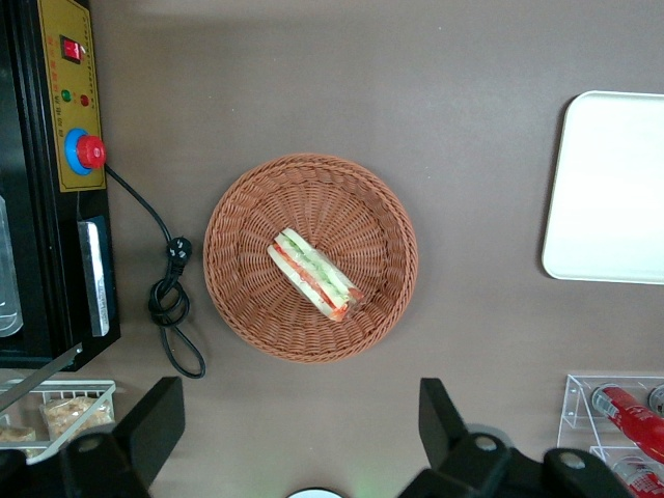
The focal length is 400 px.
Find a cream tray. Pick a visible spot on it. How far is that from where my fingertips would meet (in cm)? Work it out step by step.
Where the fingertips would meet: at (305, 383), depth ≈ 16.3 cm
Cream tray: at (611, 188), depth ≈ 57.3 cm
Forward = object depth - fingertip depth = 57.3 - 16.3 = 41.0 cm
Right of the fingertips ≈ 40.9 cm
Down from the fingertips ≈ -14.7 cm
Total distance = sqrt(forward^2 + right^2 + down^2) = sqrt(41.0^2 + 40.9^2 + (-14.7)^2) = 59.7 cm
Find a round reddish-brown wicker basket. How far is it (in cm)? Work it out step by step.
Pixel: (239, 208)
Opposite edges: (203, 258), (417, 258)
Apparent size = 417 - 203 = 214 px
Actual size ≈ 29.2 cm
Distance = focal length * actual size / apparent size = 400 * 29.2 / 214 = 54.6 cm
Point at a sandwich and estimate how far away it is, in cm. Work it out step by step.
Pixel: (315, 275)
Opposite edges: (297, 289), (327, 259)
Apparent size = sqrt((327 - 297)^2 + (289 - 259)^2) = 42 px
Actual size ≈ 5.5 cm
Distance = focal length * actual size / apparent size = 400 * 5.5 / 42 = 52.4 cm
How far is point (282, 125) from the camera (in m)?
0.56
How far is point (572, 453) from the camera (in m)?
0.10
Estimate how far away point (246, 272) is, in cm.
60.0
